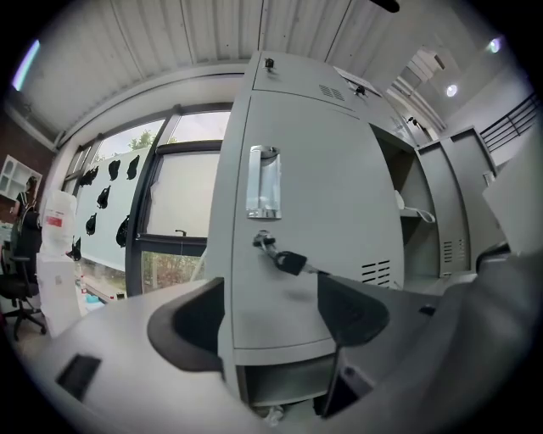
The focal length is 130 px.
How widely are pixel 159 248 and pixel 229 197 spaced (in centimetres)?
97.5

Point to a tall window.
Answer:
(179, 208)

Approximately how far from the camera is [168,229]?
0.773 metres

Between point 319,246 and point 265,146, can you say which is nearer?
point 319,246

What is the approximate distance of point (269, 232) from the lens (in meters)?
0.145

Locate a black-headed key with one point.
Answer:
(291, 262)

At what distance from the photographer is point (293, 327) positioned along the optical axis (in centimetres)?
12.4

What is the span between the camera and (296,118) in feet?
0.636

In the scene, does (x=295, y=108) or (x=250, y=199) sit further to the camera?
(x=295, y=108)

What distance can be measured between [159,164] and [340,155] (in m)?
1.343

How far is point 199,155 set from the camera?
93.3 centimetres

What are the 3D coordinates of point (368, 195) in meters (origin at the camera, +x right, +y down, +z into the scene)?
(0.154, -0.034, 0.176)

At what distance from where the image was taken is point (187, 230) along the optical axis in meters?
0.791

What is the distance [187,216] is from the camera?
81.1 centimetres

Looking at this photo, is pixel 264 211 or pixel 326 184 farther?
pixel 326 184

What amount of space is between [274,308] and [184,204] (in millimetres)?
970

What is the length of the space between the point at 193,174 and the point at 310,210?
1.044 meters

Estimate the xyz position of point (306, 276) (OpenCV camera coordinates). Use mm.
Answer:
(40, 71, 139)

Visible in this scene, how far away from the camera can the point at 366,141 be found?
0.209 meters
